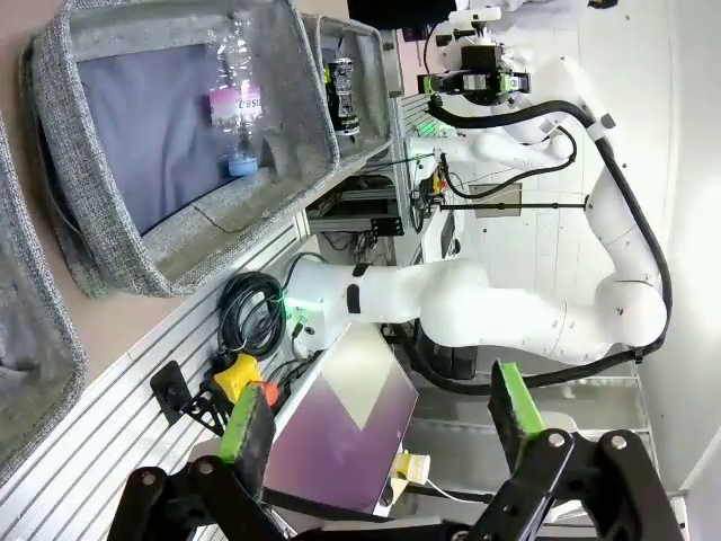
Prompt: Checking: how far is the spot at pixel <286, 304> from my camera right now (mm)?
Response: 574

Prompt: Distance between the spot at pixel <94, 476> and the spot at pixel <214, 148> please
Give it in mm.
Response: 418

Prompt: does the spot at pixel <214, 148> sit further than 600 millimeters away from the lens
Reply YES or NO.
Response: NO

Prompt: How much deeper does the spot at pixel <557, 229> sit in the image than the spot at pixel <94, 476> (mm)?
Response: 2394

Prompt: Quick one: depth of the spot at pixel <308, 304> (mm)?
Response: 564

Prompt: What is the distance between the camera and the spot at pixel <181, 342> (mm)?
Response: 484

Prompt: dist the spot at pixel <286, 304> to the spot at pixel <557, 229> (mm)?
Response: 2727

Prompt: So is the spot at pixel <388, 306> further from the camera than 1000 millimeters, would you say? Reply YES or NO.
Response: NO

